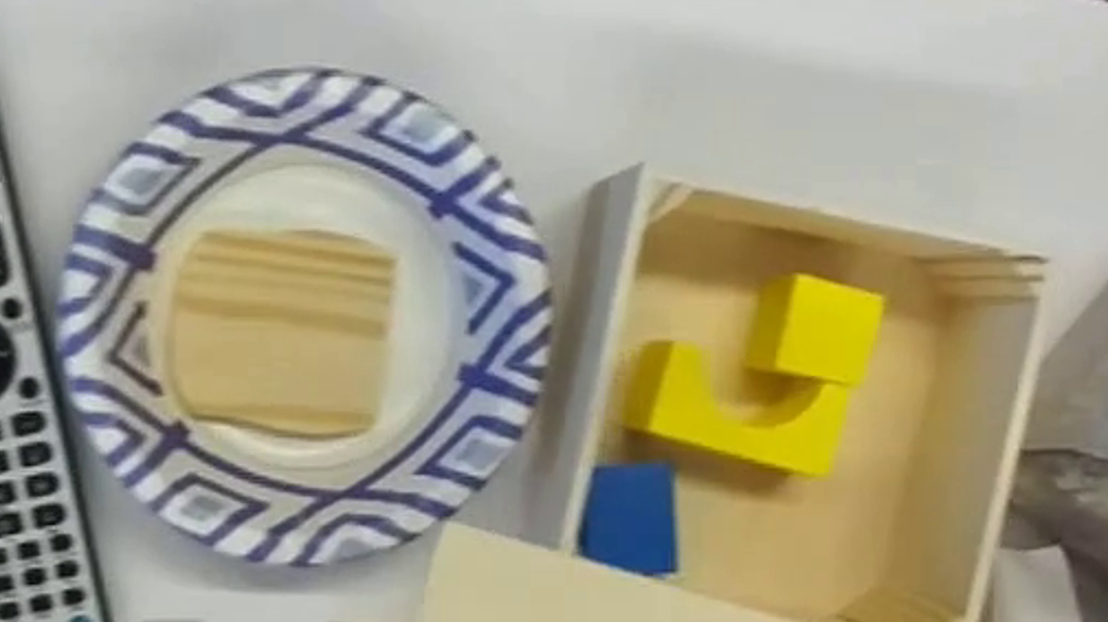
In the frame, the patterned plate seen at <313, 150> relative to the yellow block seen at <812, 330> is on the left.
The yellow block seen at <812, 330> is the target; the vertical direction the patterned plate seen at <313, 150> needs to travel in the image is down.
